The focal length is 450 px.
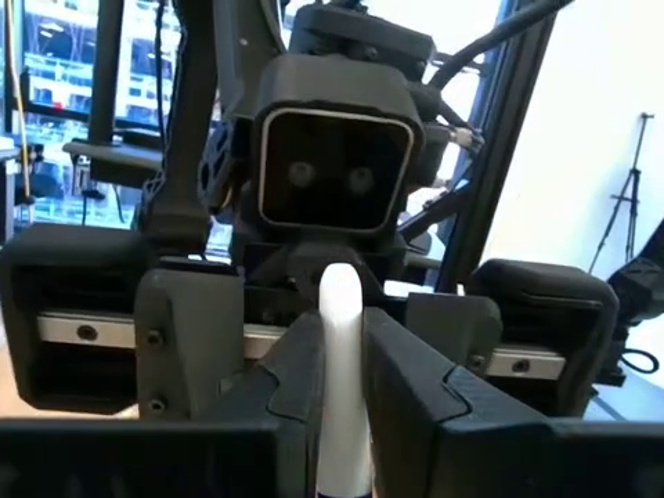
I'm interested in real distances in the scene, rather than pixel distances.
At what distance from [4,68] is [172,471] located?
357.3cm

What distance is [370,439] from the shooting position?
9.8 centimetres

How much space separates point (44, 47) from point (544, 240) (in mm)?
3497

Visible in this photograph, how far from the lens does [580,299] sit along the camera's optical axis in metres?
0.142

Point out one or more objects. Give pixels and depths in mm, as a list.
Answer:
- white marker (339,345): 101 mm

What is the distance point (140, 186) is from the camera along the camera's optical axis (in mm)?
835

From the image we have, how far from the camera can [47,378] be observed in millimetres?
141

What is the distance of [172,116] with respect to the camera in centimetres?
44.6

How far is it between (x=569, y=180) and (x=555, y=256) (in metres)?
0.505

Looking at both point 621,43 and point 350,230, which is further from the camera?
point 621,43

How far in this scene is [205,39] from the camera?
414 millimetres

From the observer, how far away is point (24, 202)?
1.911 meters

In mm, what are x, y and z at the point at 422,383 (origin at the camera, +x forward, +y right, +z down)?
(70, 14, 21)

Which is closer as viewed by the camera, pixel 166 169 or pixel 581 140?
pixel 166 169

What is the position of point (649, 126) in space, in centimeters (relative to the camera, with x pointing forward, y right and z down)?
(288.0, 195.4, -75.5)

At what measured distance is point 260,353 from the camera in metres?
0.136

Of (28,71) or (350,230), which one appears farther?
(28,71)

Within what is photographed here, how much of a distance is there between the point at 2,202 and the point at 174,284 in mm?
2213
